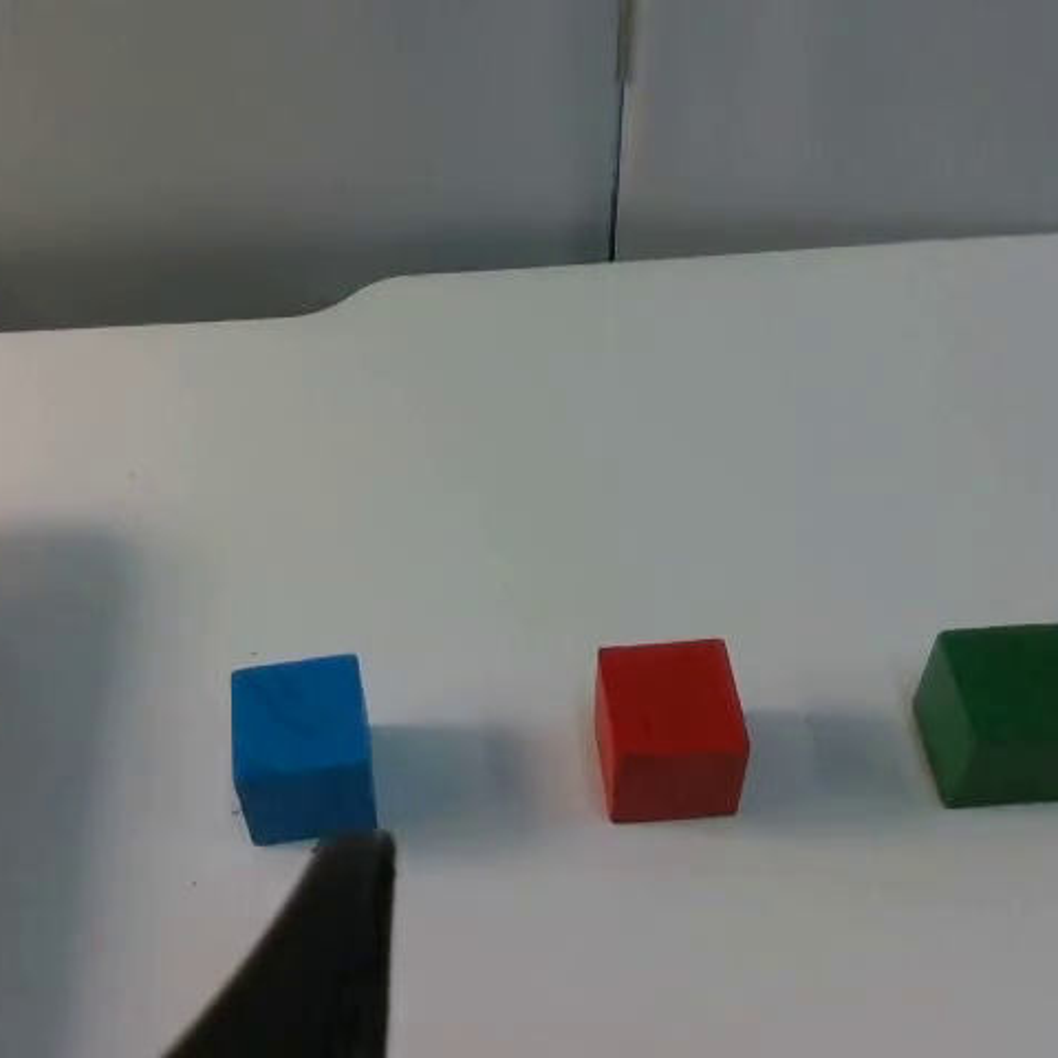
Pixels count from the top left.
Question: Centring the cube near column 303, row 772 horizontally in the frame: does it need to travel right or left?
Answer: right

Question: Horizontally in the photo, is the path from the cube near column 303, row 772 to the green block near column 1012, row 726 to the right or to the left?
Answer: right

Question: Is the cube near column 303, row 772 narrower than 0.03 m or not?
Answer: no

